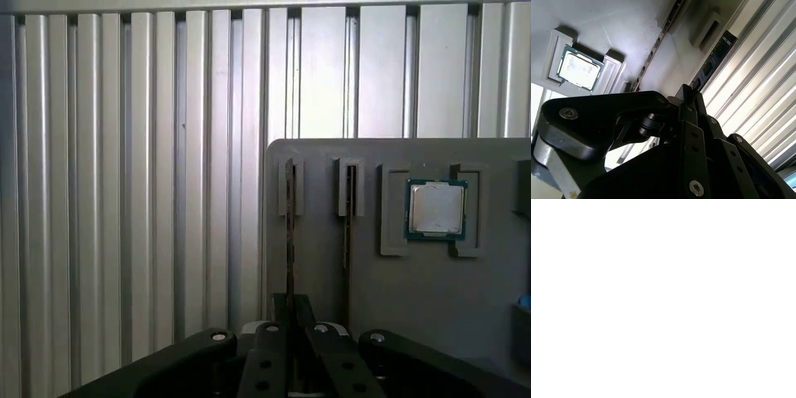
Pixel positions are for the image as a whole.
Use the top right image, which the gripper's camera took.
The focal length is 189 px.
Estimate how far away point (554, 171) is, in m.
0.070
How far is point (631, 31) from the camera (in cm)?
18.1
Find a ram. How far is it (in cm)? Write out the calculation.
Pixel: (715, 56)
Edges: (693, 88), (731, 34)
Size in pixels = √((731 - 693)² + (88 - 34)²) = 66 px
Real size ≈ 4.9 cm
Depth = focal length · real size / size in pixels = 189 · 4.9 / 66 = 14.0 cm
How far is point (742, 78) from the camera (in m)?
0.224
